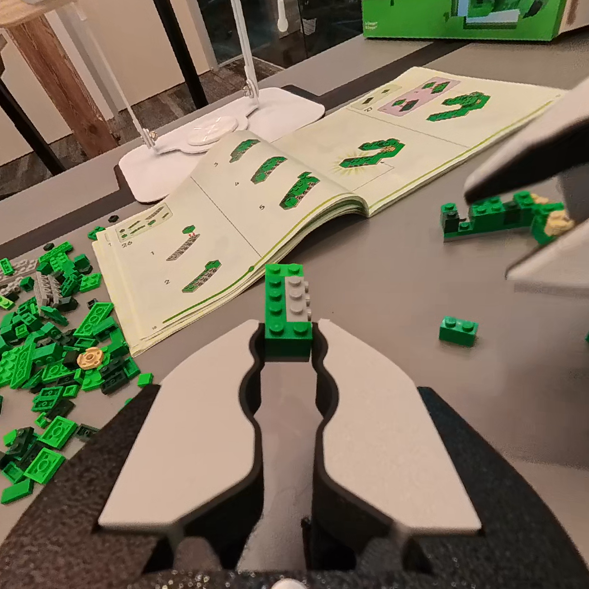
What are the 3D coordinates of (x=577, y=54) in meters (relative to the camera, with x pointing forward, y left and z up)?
(0.378, -0.255, 0.210)

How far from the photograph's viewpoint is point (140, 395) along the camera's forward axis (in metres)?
0.087

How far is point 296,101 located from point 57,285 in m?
0.337

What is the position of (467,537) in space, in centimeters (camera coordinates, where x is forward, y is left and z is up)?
(5.7, -2.9, -4.2)

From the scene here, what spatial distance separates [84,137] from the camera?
2193 millimetres

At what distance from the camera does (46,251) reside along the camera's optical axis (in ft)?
1.213

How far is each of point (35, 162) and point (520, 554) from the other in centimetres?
385.4

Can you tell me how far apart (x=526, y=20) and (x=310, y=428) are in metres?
0.463

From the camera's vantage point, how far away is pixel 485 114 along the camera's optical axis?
1.112 ft

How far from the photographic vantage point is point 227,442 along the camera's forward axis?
0.074 meters

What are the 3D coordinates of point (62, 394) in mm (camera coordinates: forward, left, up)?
(218, 146, -65)

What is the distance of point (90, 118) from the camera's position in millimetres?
2164

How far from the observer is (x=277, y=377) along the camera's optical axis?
0.194 meters

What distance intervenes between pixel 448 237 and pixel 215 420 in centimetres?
20.4

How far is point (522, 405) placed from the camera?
0.507 feet

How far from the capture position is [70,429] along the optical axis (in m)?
0.194
